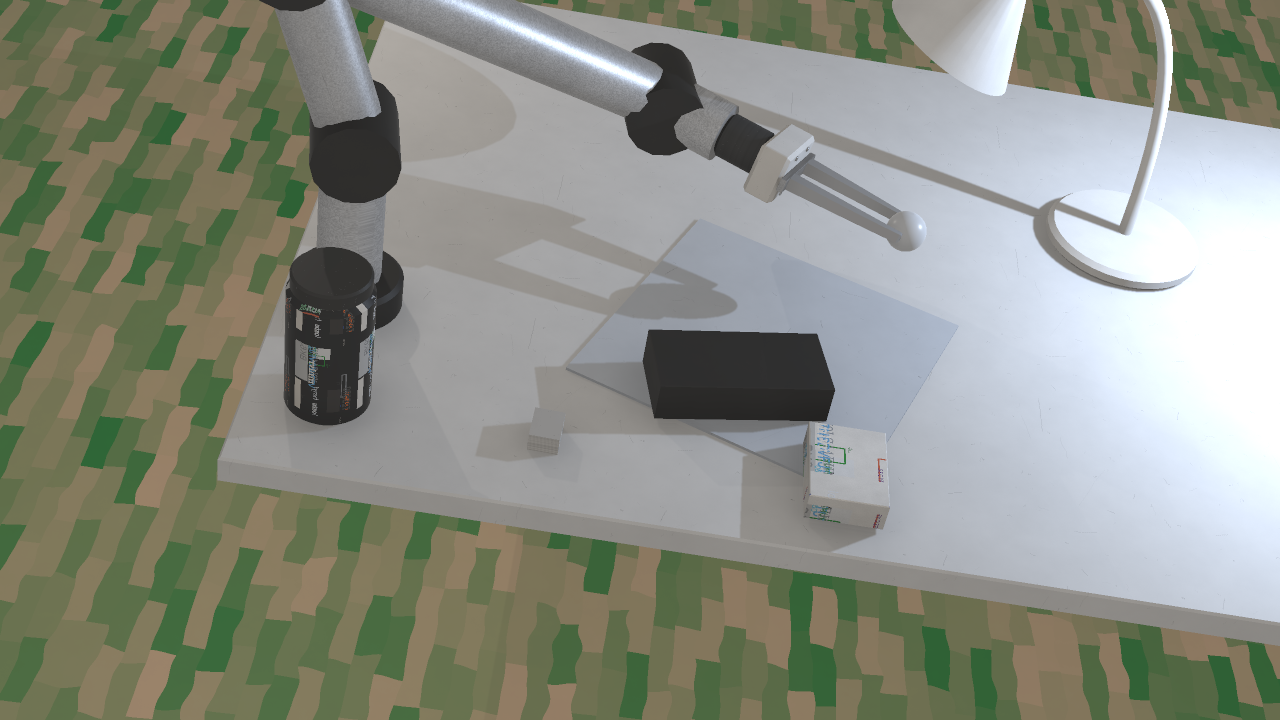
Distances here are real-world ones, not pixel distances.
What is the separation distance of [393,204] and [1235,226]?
90.3 centimetres

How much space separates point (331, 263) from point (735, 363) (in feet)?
1.194

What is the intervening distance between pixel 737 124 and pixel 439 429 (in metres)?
0.410

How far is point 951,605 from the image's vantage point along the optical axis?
2264 millimetres

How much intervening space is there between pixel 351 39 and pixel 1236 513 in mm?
860

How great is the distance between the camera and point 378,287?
154.6cm

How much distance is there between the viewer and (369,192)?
4.772 ft

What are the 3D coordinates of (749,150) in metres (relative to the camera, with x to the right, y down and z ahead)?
(0.101, -0.194, 1.619)

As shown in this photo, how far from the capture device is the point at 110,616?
6.740 ft

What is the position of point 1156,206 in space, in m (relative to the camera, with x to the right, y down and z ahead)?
(0.550, -0.164, 1.864)

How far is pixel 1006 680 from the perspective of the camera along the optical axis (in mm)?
2180

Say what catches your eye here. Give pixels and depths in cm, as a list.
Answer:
- ball [908,230]: 159.4 cm
- jar [329,336]: 138.4 cm

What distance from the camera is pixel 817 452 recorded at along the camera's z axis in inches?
57.95

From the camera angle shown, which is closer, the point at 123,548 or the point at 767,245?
the point at 767,245

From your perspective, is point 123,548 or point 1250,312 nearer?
point 1250,312

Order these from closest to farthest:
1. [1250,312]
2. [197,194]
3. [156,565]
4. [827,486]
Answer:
1. [827,486]
2. [1250,312]
3. [156,565]
4. [197,194]

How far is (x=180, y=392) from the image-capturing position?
2358 millimetres

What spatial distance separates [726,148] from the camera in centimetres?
162.7
